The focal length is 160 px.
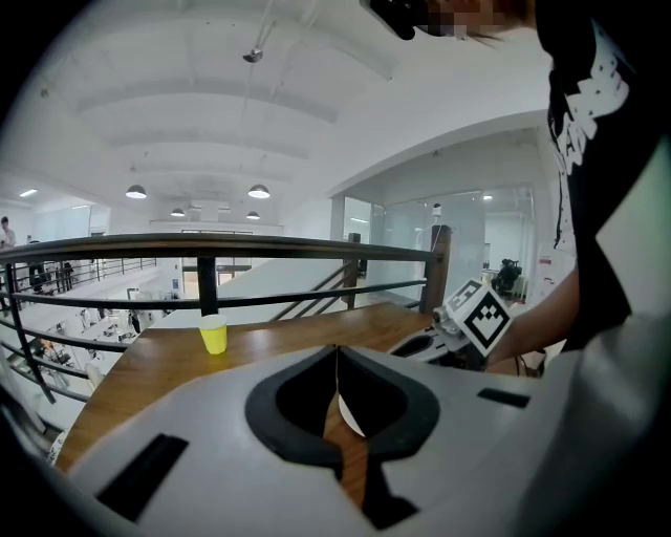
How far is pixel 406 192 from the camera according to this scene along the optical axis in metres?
3.349

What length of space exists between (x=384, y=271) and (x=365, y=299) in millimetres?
980

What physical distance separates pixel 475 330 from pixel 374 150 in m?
2.439

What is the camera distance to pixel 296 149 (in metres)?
3.431

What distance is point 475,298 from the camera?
164 mm

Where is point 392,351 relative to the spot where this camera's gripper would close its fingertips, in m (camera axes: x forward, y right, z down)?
(0.119, 0.085, 0.082)

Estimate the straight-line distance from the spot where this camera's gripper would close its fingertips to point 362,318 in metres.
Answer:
0.508

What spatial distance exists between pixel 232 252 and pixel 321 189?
318.2cm

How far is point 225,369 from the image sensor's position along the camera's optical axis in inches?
10.25

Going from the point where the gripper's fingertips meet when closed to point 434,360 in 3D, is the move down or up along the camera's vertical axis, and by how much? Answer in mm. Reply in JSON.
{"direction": "down", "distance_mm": 67}

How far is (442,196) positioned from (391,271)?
6.677 ft

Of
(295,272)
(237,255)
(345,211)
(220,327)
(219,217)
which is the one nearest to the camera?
(220,327)

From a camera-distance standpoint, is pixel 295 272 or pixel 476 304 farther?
pixel 295 272

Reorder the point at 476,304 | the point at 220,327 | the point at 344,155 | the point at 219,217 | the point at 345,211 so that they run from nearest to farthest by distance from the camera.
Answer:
the point at 476,304, the point at 220,327, the point at 344,155, the point at 345,211, the point at 219,217

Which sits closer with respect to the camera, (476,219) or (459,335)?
(459,335)

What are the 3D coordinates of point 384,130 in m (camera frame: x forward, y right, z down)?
(1.661, 0.661, -1.829)

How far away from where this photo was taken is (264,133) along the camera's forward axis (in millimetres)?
2772

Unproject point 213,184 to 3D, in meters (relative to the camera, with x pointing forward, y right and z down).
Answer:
(4.021, -3.909, -2.713)

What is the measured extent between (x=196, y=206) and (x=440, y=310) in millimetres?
6824

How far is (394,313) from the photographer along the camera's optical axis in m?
0.646

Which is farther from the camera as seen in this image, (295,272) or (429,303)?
(295,272)

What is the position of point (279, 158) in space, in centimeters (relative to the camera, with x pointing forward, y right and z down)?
(365.7, -148.6, -295.1)

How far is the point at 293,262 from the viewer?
214.2 cm

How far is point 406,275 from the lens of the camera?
132.08 inches

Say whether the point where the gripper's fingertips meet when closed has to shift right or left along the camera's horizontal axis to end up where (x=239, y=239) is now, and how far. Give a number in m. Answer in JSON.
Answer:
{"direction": "left", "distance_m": 0.325}

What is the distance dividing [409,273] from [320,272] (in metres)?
2.090

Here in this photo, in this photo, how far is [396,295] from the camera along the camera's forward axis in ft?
11.643
